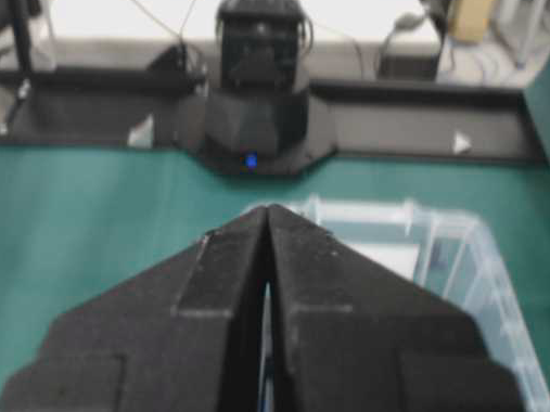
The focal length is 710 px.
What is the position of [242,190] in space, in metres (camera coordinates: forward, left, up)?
(0.808, 0.037, 0.018)

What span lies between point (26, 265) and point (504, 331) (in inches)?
18.11

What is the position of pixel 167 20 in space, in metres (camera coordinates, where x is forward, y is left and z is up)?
(1.220, 0.186, 0.323)

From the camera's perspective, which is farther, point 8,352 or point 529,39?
point 529,39

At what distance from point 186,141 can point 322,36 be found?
0.462 metres

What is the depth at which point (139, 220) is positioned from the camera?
759 millimetres

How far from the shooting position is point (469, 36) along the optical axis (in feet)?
8.882

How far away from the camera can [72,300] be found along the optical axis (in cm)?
66.6

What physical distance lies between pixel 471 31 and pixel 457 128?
75.58 inches

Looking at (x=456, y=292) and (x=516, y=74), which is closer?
(x=456, y=292)

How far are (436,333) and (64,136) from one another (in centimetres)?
83.8

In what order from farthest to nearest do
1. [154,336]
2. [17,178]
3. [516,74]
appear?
[516,74]
[17,178]
[154,336]

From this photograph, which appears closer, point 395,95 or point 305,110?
point 305,110

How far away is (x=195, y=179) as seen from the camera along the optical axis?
820 mm

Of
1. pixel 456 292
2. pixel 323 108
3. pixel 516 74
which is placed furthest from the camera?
pixel 516 74

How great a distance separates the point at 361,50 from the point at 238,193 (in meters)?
0.522

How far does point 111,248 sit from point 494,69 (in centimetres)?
220.7

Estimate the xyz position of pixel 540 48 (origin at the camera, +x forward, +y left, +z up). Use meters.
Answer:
(2.775, -1.046, 0.622)

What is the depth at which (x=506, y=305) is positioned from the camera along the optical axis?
0.484 m

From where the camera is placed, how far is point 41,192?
0.786 m

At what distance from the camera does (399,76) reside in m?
1.244

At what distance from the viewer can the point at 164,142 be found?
2.863 feet

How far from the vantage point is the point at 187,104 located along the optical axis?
0.917m
